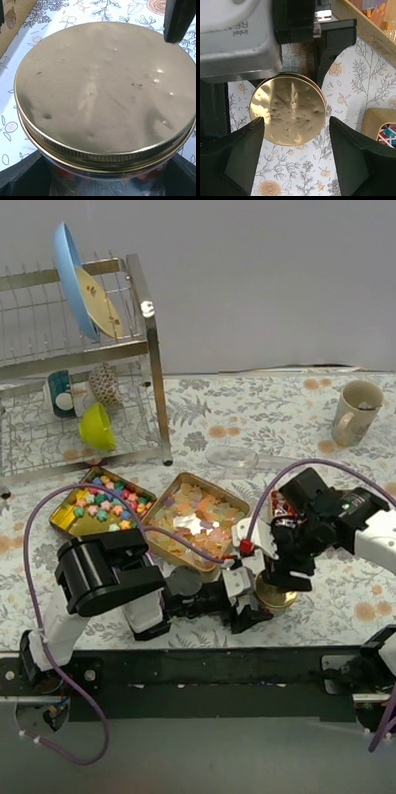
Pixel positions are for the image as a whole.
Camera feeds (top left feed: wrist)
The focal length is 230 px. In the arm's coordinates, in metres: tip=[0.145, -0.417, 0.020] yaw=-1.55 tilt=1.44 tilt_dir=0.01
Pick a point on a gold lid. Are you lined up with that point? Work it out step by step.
Gold lid: pixel (109, 92)
Where the gripper would land if lowered straight down: (107, 152)
Error right in the picture ≈ 0.000 m
Error up in the picture ≈ -0.003 m
Picture right, in the arm's axes = (cos(yaw), sin(yaw)) = (cos(-1.55), sin(-1.55)) = (0.021, -1.000)
Picture up, in the arm's axes = (-sin(yaw), cos(yaw)) = (1.000, 0.021)
Move = error right × picture right + error up × picture up = 0.000 × (0.021, -1.000) + (-0.003) × (1.000, 0.021) = (-0.003, 0.000) m
Goal = tip + move = (0.145, -0.417) + (-0.003, 0.000) = (0.142, -0.417) m
Length of the move = √((-0.003)² + 0.000²) = 0.003 m
Lined up (within 0.02 m)? 0.003 < 0.02, so yes
